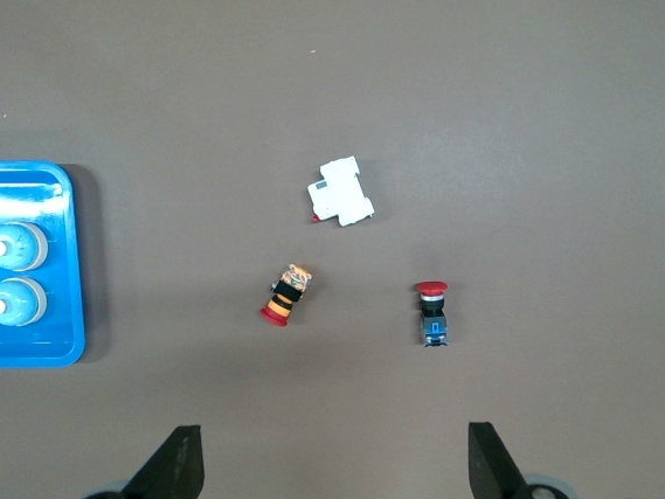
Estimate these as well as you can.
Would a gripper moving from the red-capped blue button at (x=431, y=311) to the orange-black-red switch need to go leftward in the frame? yes
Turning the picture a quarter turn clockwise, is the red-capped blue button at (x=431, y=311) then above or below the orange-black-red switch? below
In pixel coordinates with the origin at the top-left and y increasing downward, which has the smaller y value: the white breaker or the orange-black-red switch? the white breaker
